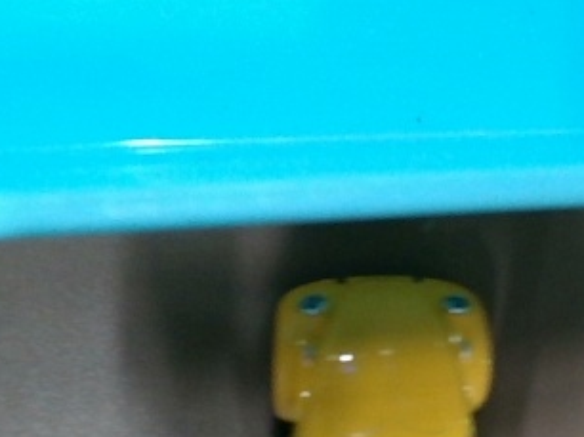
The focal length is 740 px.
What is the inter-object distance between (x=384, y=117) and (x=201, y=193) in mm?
70

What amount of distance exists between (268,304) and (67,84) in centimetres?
6.3

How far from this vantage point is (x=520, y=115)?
0.167 meters

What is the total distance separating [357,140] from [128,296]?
61 millimetres

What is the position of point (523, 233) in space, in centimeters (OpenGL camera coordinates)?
(5.5, -0.3, -17.0)

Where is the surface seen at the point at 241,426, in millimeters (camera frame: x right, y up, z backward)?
(-12, -48, -173)

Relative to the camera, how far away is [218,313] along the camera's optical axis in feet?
0.561

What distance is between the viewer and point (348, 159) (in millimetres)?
155

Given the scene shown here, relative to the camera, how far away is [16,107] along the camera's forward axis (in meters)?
0.167

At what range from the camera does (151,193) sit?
0.108 metres

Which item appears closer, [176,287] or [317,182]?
[317,182]

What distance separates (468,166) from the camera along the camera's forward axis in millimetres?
120

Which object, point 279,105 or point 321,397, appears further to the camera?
point 279,105

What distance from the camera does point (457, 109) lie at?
0.167 meters

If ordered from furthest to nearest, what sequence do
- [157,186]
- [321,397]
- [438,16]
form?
[438,16] → [321,397] → [157,186]

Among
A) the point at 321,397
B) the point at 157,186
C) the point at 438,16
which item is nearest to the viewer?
the point at 157,186

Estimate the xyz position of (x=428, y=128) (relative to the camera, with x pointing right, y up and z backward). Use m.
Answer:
(0.031, 0.020, -0.168)

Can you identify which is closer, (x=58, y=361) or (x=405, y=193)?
(x=405, y=193)

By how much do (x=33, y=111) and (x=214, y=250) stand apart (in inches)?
1.84

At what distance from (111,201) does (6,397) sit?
87 mm

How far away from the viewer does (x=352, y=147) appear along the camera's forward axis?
0.164 metres

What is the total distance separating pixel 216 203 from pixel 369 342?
0.165 feet

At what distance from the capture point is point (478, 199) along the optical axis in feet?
0.372
